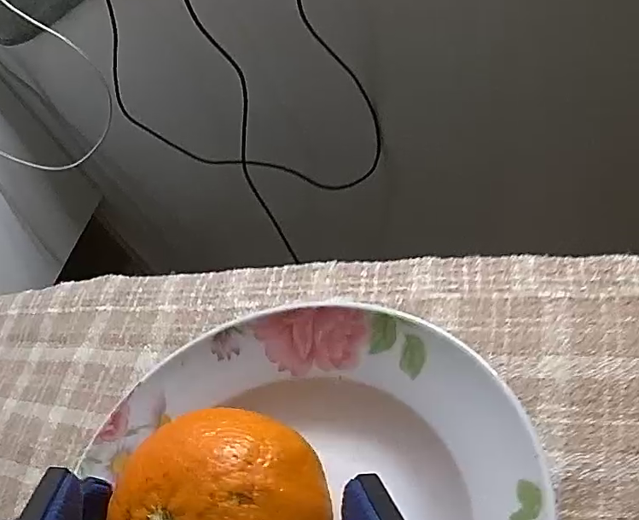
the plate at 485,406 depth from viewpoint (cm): 15.5
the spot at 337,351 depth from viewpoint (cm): 19.1
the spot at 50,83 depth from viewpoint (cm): 52.0
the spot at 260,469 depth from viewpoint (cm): 13.3
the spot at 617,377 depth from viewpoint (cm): 17.3
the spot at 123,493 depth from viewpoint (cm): 13.5
